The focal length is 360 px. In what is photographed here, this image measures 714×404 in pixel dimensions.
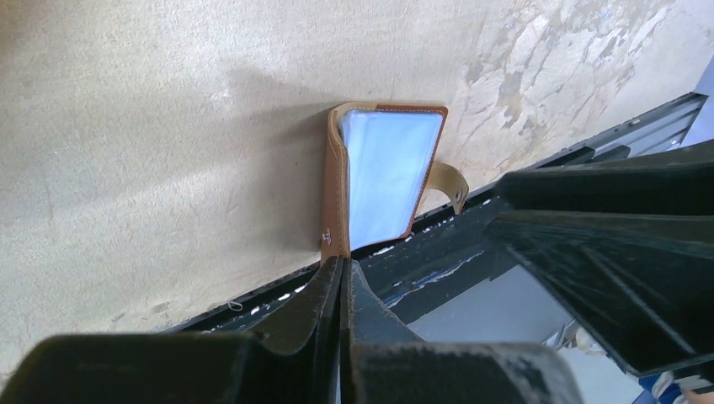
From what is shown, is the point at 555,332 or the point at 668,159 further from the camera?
the point at 555,332

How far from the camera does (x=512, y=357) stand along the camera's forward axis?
3.2 centimetres

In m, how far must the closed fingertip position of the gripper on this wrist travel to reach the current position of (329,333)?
0.073

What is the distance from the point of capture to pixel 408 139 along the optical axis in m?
0.216

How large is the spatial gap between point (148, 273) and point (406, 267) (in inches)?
7.57

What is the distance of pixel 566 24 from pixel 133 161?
0.297m

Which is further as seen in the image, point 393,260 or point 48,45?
point 393,260

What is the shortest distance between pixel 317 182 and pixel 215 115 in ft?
0.231

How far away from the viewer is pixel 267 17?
0.504ft

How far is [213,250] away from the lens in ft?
0.650

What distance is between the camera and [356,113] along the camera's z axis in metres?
0.192

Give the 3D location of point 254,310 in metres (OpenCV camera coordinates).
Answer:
(-0.070, 0.069, 0.235)

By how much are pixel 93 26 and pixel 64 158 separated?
52mm

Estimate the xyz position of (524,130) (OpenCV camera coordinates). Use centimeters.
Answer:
(13.9, -6.4, 30.8)

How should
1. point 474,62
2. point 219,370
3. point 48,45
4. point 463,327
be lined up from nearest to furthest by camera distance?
point 219,370 → point 48,45 → point 474,62 → point 463,327

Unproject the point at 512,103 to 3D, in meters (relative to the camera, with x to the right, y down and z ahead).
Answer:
(0.116, -0.079, 0.278)

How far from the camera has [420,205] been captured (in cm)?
28.2

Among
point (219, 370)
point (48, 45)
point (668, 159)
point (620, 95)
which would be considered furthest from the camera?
point (620, 95)

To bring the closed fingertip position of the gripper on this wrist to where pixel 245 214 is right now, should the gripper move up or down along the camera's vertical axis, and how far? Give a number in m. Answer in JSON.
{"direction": "up", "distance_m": 0.019}

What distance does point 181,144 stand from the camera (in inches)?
6.33

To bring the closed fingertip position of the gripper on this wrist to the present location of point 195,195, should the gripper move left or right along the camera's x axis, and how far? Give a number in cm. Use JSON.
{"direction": "left", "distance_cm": 7.4}

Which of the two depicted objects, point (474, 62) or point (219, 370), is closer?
point (219, 370)

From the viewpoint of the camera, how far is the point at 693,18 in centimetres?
37.6

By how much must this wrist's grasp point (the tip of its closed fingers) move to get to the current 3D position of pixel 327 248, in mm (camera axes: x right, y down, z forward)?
(-13, 2, 73)

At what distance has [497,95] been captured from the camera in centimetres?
26.4

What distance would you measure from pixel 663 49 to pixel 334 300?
18.31 inches

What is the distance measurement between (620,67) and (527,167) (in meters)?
0.132
